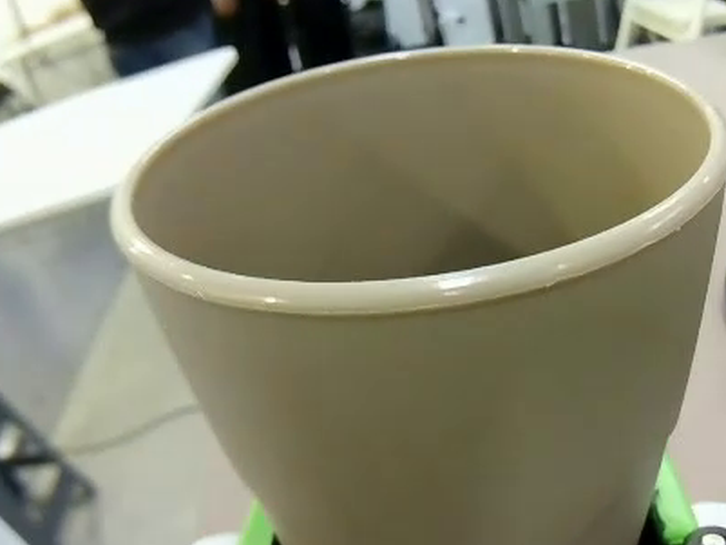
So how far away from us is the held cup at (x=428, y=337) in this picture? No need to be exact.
2 inches
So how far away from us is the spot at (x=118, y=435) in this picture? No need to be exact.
65 inches
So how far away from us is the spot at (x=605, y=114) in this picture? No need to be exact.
4 inches
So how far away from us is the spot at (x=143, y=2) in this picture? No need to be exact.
60 inches
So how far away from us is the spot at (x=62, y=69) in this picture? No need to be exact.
112 inches
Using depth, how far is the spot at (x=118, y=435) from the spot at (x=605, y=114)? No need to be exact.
69 inches
